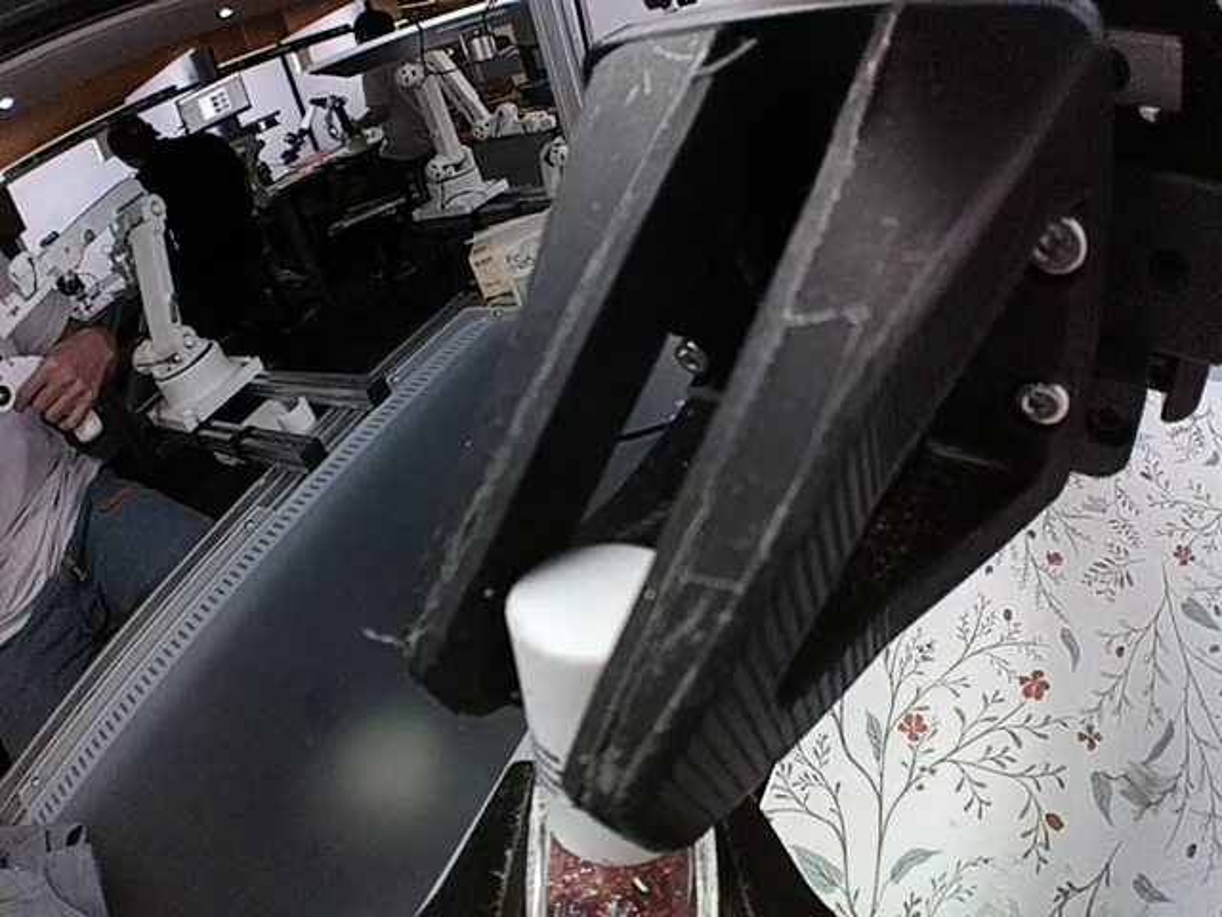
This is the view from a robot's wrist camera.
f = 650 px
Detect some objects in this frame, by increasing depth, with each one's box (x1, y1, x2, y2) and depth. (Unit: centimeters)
floral tablecloth: [764, 380, 1222, 917]; 27.0 cm
cardboard box: [470, 212, 548, 306]; 82.7 cm

